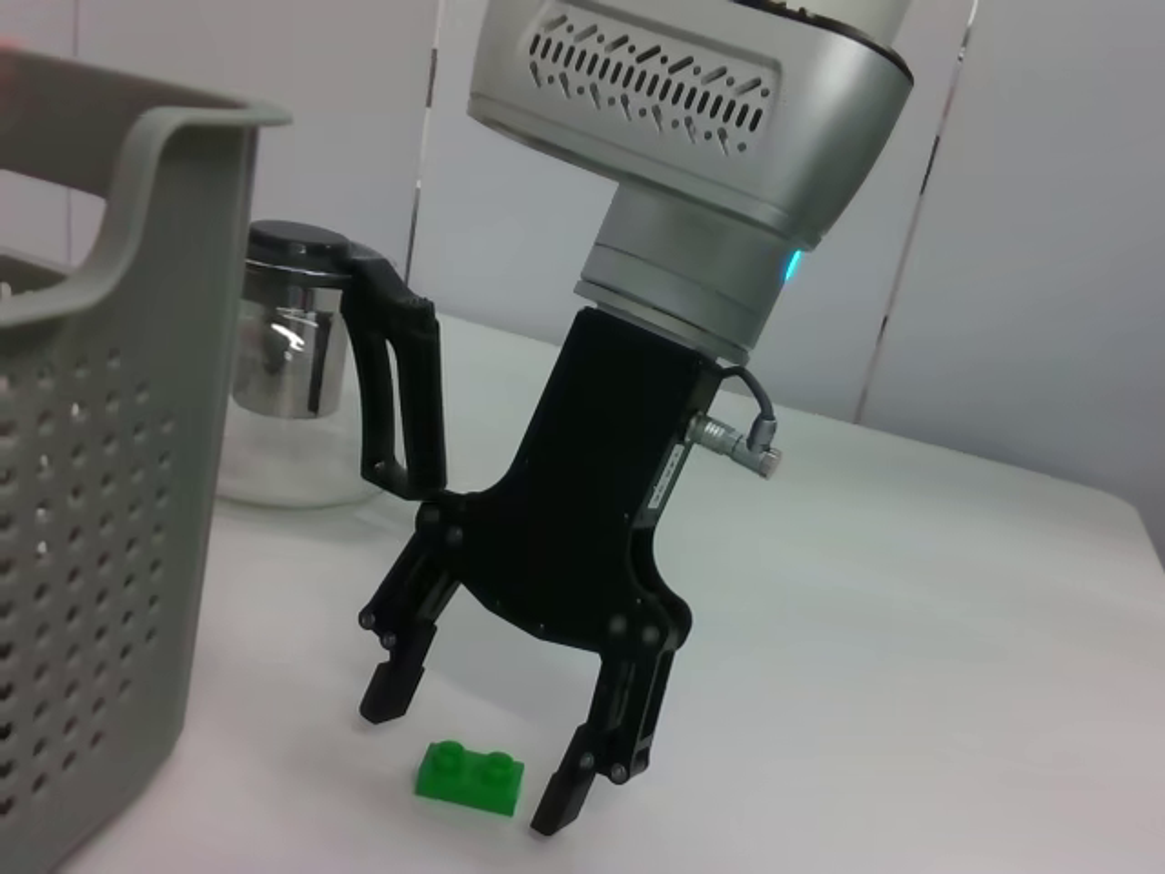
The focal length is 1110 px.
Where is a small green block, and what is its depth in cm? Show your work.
Pixel: (470, 774)
Edges: (420, 765), (519, 787)
Size in the image = sqrt((519 - 420)^2 + (787 - 765)^2) = 101 px
True size ≈ 3.2 cm
Depth = focal length * true size / size in the image = 1110 * 3.2 / 101 = 35.2 cm
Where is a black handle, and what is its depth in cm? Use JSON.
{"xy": [421, 392], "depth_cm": 48.6}
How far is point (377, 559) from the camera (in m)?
0.489
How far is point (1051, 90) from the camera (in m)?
0.776
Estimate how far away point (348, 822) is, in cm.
32.8
